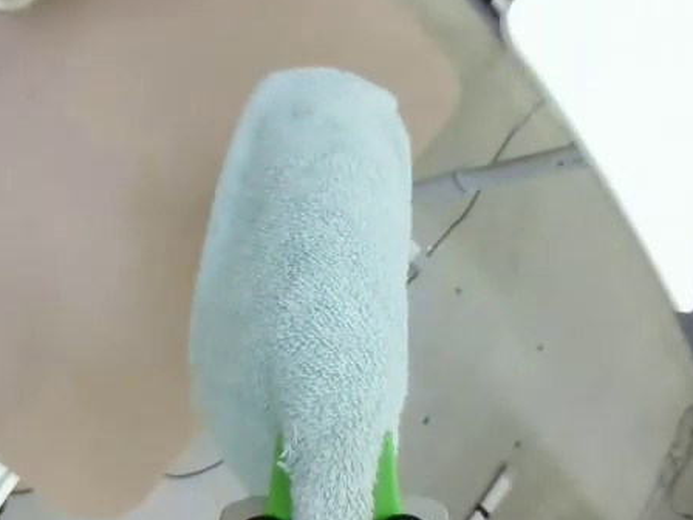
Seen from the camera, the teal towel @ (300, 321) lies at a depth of 14.3 centimetres.
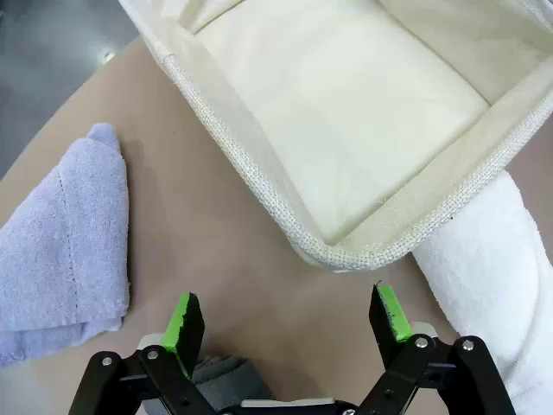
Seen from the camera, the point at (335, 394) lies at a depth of 22.6 centimetres.
